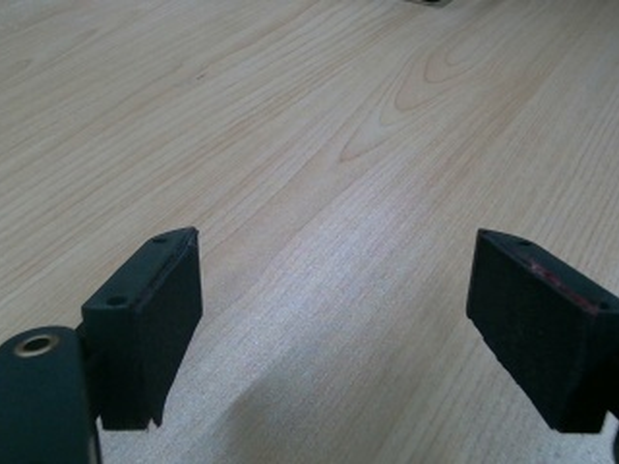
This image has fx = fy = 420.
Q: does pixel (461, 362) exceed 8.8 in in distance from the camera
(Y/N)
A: N
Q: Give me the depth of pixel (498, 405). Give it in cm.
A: 11.2 cm
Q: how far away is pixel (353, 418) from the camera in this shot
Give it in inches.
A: 4.4 in
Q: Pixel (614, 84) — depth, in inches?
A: 8.1 in
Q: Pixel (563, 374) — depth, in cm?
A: 7.1 cm
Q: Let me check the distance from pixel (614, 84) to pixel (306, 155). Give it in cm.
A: 15.5 cm
